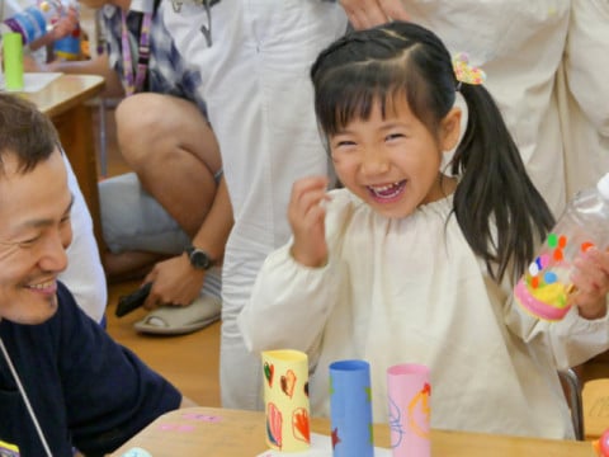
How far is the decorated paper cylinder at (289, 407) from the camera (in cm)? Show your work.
Edge pixels: (283, 349), (290, 452)
True size ≈ 11.3 cm
Apparent size = sqrt((290 - 283)^2 + (452 - 349)^2) = 103 px
Focal length ≈ 2010 px
Depth = focal length * true size / apparent size = 2010 * 11.3 / 103 = 220.5 cm
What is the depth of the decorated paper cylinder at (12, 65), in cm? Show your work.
Edge pixels: (11, 32), (14, 91)
True size ≈ 12.8 cm
Apparent size = sqrt((14 - 11)^2 + (91 - 32)^2) = 59 px
Depth = focal length * true size / apparent size = 2010 * 12.8 / 59 = 436.1 cm
